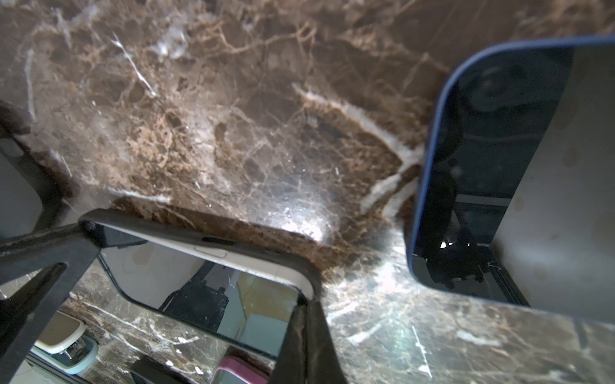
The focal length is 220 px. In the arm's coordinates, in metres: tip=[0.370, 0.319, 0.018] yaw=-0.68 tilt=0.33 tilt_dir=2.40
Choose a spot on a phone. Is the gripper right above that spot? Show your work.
Phone: pixel (231, 287)
Where the gripper would land: (315, 284)
Gap right in the picture ≈ -0.044 m
Gap up in the picture ≈ -0.007 m
Picture right, in the arm's axes = (cos(yaw), sin(yaw)) = (cos(-0.68), sin(-0.68)) = (0.778, -0.629)
Picture up, in the arm's axes = (-sin(yaw), cos(yaw)) = (0.629, 0.778)
Move = gap right * picture right + gap up * picture up = -0.044 * (0.778, -0.629) + (-0.007) * (0.629, 0.778) = (-0.039, 0.022) m
New position = tip + move = (0.370, 0.319) + (-0.039, 0.022) = (0.331, 0.341) m
Length of the move = sqrt((-0.039)^2 + 0.022^2) = 0.045 m
Lined up (within 0.02 m)? 0.045 >= 0.02, so no
